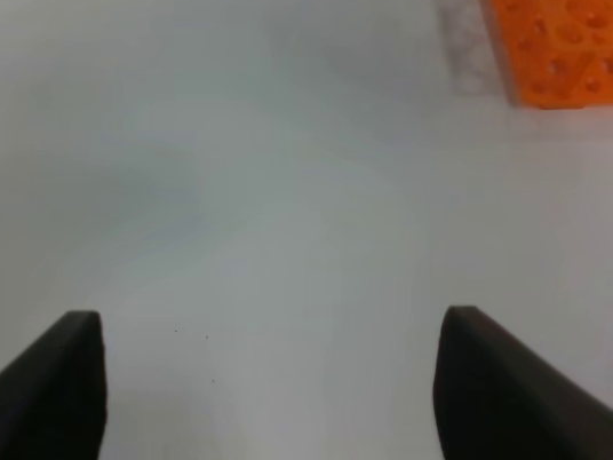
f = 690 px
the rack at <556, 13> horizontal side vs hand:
right
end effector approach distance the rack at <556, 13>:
12.6 in
